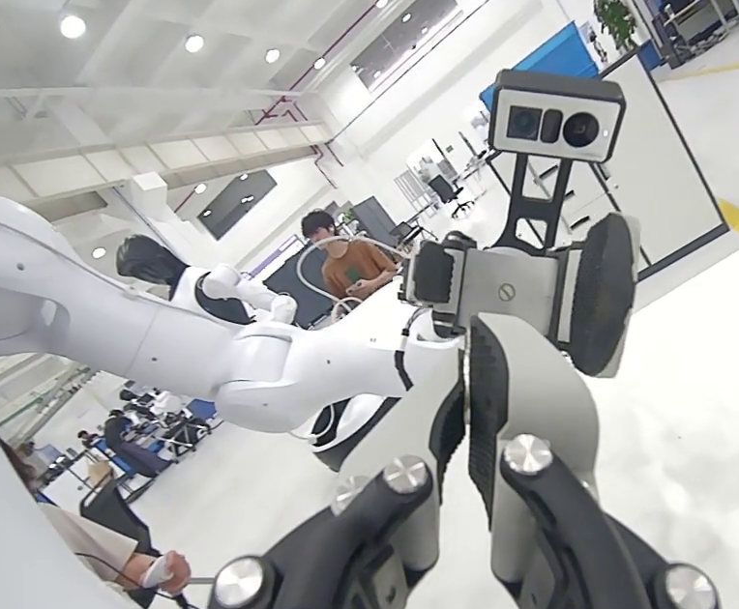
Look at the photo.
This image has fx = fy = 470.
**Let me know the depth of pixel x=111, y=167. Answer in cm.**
About 536.2cm

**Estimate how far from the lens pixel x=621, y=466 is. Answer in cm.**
About 35.9cm

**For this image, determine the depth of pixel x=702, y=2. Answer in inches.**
About 188.2in

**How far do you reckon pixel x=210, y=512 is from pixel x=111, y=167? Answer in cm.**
About 377.0cm

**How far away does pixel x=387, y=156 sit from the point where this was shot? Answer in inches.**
About 247.3in

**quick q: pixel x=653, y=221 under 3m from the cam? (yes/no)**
Yes

